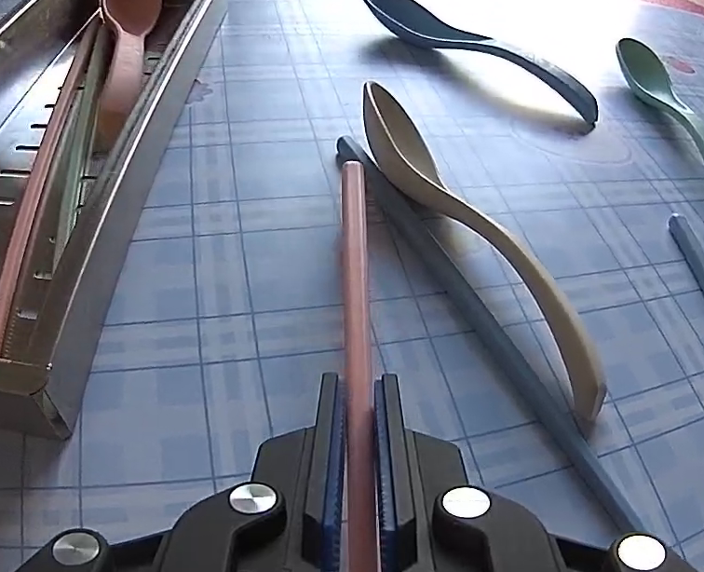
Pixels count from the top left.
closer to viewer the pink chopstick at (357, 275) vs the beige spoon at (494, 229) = the pink chopstick
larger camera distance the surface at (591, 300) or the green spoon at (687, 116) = the green spoon at (687, 116)
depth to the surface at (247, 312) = 17.0 centimetres
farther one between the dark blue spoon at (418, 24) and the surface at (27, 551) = the dark blue spoon at (418, 24)
